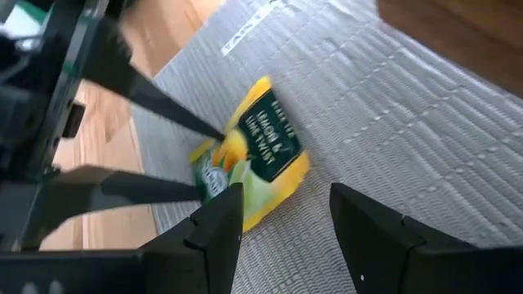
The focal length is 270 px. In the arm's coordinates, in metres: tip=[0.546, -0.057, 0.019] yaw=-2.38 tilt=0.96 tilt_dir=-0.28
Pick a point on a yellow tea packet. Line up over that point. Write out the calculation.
Yellow tea packet: at (258, 158)
Spot straight below the gripper: (310, 198)
Offset right in the picture ≈ -0.025 m
Offset up in the picture ≈ 0.024 m
Picture right, in the arm's axes = (cos(yaw), sin(yaw)) = (cos(-2.38), sin(-2.38)) = (-0.724, -0.690)
Picture up, in the arm's axes = (-sin(yaw), cos(yaw)) = (0.690, -0.724)
Move = offset right × picture right + offset up × picture up = -0.025 × (-0.724, -0.690) + 0.024 × (0.690, -0.724) = (0.035, 0.000) m
Target = tip + move = (0.546, -0.057) + (0.035, 0.000) = (0.581, -0.057) m
Distance to move = √(0.035² + 0.000²) = 0.035 m
Lined up before moving (within 0.02 m)? 0.035 ≥ 0.02, so no
